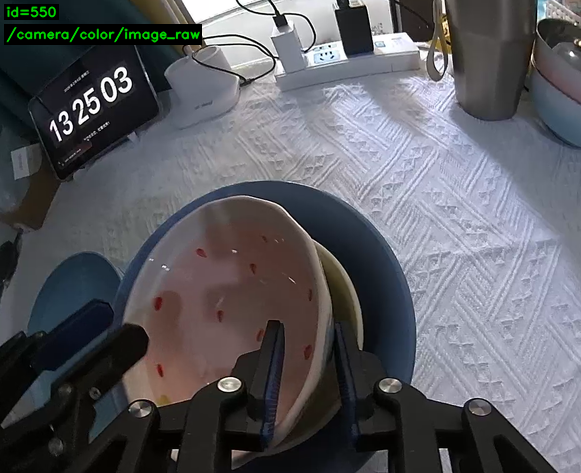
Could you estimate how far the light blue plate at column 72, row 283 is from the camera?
0.258 meters

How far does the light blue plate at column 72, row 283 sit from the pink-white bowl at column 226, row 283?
0.230 meters

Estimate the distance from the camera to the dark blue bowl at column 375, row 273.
0.122 meters

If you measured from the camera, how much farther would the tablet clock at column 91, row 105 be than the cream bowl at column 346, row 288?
0.251 meters

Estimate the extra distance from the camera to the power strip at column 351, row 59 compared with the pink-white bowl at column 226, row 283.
0.151 meters

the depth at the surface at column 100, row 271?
0.249 meters

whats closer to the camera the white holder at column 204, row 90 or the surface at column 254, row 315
the surface at column 254, row 315

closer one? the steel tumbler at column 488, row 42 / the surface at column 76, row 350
the surface at column 76, row 350

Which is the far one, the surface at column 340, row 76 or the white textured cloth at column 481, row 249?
the surface at column 340, row 76

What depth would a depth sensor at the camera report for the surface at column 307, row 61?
0.328 meters

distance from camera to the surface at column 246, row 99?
0.366 meters

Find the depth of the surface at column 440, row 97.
0.270 meters

